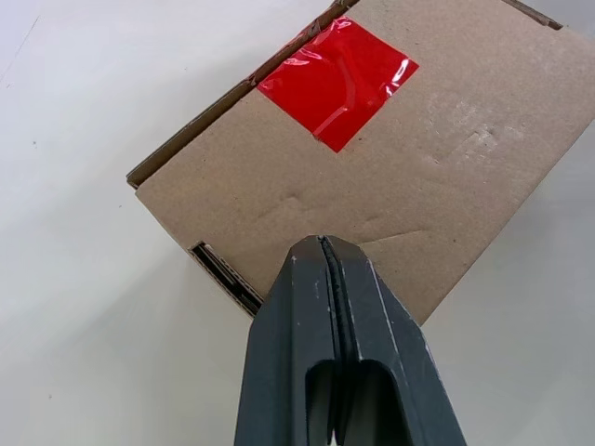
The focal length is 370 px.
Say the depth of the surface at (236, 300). 0.101 m.
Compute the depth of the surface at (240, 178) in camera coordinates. 0.106 m.
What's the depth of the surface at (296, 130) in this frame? 0.111 m.
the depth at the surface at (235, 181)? 0.106 m.
